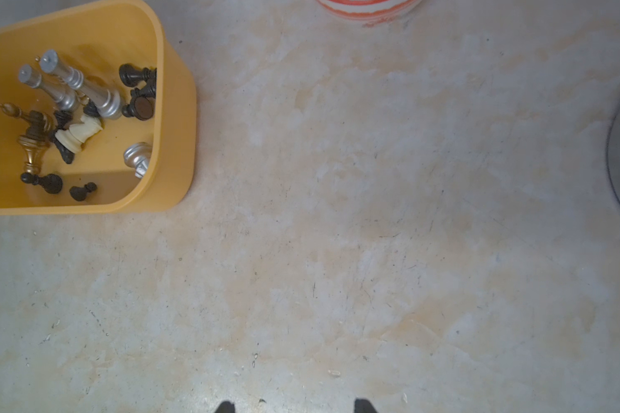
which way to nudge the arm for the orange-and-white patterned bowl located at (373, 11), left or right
right
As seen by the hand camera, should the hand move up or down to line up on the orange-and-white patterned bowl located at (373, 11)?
up
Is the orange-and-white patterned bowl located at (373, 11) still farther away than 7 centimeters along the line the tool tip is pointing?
yep
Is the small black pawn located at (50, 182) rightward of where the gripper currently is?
nope
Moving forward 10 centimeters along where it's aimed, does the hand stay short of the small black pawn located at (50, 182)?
yep
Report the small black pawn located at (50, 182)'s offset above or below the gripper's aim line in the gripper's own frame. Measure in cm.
0.8 centimeters up
